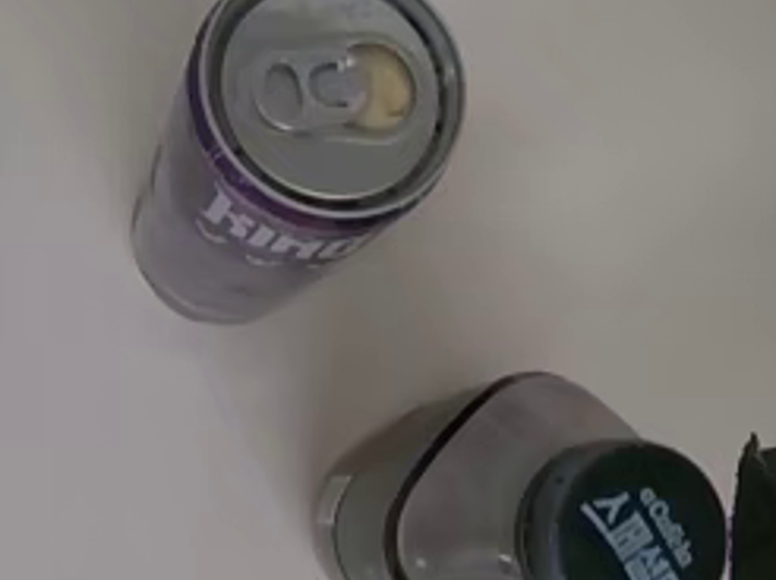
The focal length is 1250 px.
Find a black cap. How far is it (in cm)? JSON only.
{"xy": [626, 524], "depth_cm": 24.3}
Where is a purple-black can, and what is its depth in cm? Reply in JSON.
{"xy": [317, 111], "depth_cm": 24.6}
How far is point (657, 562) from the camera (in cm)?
24.4
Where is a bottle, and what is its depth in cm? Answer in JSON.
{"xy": [518, 537], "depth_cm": 25.3}
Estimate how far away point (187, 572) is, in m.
0.379
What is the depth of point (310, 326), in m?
0.396
